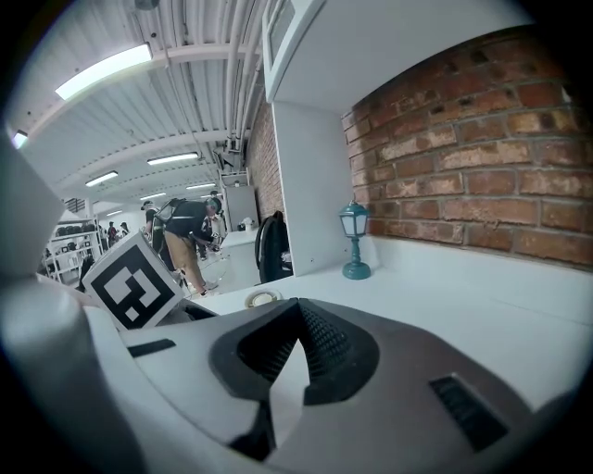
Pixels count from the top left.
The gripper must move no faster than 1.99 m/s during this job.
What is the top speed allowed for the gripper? The gripper may move at up to 1.99 m/s.
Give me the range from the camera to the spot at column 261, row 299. 0.3 m
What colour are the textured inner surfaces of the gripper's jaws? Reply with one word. Black
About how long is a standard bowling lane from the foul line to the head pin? About 18.3 metres (60 feet)
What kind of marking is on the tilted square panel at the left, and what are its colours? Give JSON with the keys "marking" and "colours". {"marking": "blocky square fiducial marker", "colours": ["black", "white"]}
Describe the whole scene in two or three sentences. A gripper reaches over a white counter with a small teal street-lamp ornament standing near a brick wall. White cabinetry rises beside and above the counter. Behind it is a bright room with ceiling strip lights, exposed pipes and several people.
